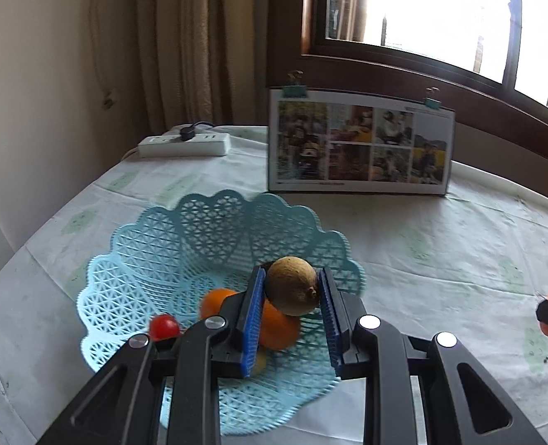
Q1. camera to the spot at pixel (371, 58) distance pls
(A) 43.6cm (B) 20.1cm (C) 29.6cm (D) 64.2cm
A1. (D) 64.2cm

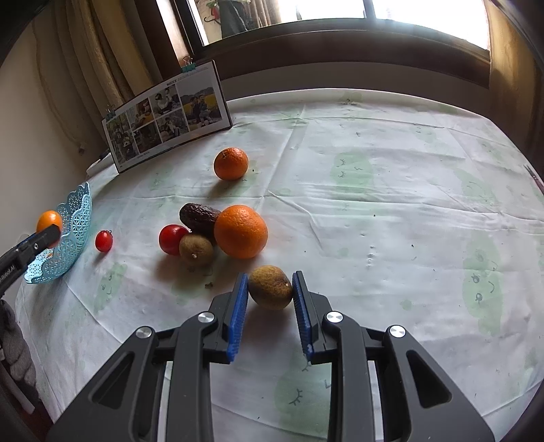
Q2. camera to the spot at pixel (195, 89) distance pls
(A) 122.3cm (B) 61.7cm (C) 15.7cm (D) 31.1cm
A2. (D) 31.1cm

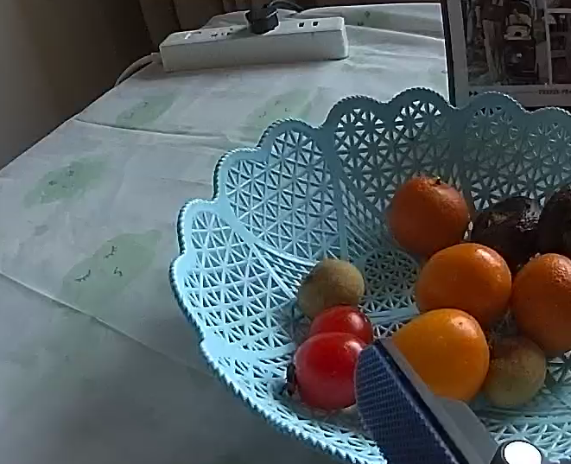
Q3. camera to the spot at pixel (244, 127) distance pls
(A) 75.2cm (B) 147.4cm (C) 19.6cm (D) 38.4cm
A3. (D) 38.4cm

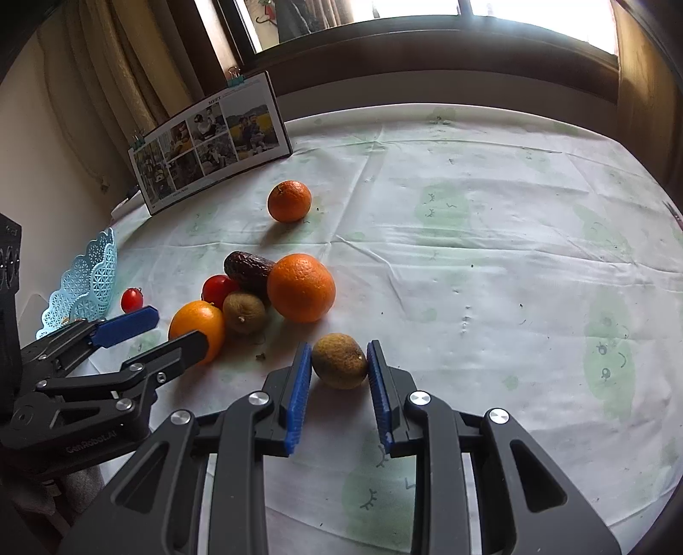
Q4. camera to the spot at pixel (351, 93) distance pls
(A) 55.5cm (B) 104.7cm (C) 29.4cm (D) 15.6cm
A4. (A) 55.5cm

